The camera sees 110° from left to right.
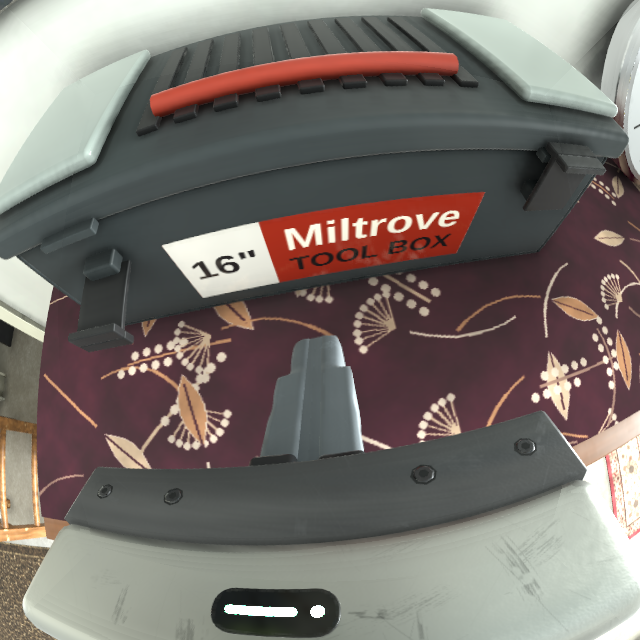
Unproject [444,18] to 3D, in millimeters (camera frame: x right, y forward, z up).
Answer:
(93, 163, 224)

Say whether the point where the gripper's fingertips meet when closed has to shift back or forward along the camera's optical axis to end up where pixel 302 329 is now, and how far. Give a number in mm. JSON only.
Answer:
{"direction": "forward", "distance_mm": 97}

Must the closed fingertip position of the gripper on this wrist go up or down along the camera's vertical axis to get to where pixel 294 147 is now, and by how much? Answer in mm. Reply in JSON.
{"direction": "up", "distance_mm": 91}

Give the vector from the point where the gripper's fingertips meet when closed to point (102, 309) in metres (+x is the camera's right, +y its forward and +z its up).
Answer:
(-0.125, 0.012, 0.023)

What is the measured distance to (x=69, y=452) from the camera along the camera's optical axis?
0.712ft

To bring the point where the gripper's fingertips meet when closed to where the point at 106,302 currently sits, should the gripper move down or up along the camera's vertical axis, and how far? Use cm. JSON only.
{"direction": "up", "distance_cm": 2.7}

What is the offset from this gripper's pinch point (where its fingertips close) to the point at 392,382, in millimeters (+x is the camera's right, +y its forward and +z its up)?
(51, 76, -27)

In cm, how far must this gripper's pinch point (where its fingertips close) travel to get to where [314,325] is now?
9.8

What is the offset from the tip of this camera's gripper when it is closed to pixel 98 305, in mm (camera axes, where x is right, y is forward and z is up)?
(-130, 13, 25)

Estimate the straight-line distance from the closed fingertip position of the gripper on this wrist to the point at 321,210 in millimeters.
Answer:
82

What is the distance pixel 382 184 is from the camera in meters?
0.167

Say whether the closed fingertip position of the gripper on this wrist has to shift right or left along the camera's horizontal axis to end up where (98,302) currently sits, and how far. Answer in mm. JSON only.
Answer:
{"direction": "left", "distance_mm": 130}

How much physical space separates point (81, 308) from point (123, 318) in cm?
3.7

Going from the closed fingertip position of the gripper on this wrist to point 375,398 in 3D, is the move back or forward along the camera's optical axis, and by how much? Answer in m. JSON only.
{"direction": "forward", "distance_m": 0.073}

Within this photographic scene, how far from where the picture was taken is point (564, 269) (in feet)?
0.834

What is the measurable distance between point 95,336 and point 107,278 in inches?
1.59

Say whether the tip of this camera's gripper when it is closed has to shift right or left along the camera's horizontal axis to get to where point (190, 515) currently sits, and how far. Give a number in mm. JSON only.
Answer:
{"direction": "left", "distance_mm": 25}

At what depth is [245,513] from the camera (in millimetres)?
53

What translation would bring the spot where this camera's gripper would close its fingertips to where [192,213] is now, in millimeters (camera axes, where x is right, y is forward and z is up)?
(-68, 10, 73)

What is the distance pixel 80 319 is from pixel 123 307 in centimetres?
3.3
